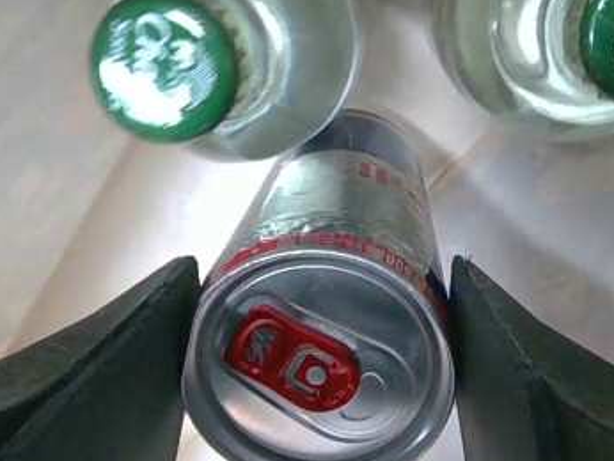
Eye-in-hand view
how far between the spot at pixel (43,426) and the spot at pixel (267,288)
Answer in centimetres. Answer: 5.4 centimetres
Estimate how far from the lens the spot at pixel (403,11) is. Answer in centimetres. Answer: 26.7 centimetres
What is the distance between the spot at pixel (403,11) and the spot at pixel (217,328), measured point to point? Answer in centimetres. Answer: 18.1 centimetres
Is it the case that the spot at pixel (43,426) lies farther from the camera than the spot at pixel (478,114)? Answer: No
